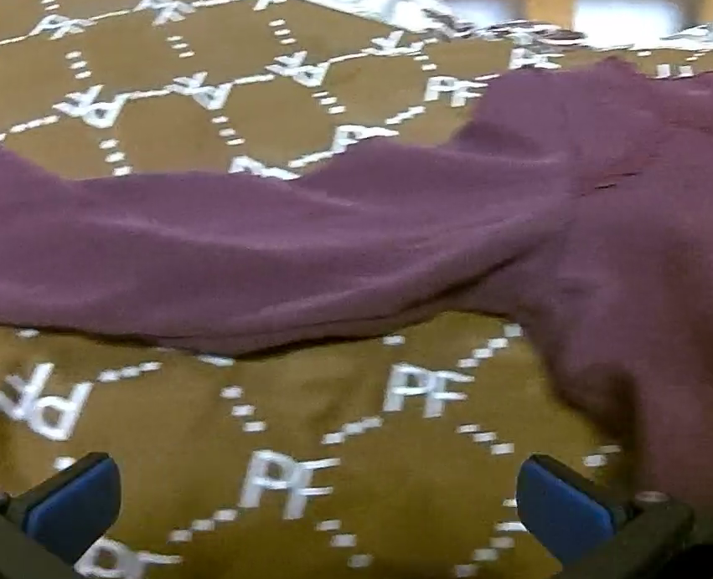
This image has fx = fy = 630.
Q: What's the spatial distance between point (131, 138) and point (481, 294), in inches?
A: 7.7in.
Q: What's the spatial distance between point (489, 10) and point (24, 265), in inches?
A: 18.3in.
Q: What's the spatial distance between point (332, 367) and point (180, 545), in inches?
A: 3.9in.
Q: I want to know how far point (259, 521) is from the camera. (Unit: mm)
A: 211mm.
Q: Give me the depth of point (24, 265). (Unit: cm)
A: 22.8cm.
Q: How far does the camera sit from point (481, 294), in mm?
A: 290mm.
